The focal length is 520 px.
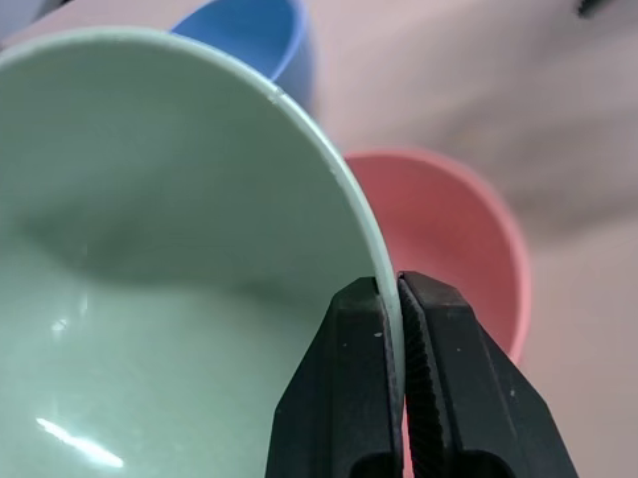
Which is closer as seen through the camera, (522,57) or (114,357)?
(114,357)

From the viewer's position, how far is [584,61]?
9.60 inches

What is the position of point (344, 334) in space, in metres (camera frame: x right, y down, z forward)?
(0.003, 0.013, 0.071)

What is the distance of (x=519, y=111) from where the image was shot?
0.817 ft

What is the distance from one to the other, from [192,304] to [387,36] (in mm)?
250

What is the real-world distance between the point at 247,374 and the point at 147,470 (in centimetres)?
3.8

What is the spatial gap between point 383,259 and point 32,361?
0.109 meters

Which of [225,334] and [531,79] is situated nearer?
[225,334]

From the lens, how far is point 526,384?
0.065 m

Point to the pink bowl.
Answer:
(447, 238)

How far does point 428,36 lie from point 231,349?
247 millimetres

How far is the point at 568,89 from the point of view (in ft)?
0.792

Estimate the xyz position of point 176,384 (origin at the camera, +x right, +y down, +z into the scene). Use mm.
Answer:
(-37, 38, 136)

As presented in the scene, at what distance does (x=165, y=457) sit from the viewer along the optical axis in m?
0.133

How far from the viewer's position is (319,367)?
69mm

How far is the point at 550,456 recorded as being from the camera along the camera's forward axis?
0.058 m

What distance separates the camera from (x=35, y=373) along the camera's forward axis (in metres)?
0.141

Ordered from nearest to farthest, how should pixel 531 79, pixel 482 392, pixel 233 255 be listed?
pixel 482 392, pixel 233 255, pixel 531 79
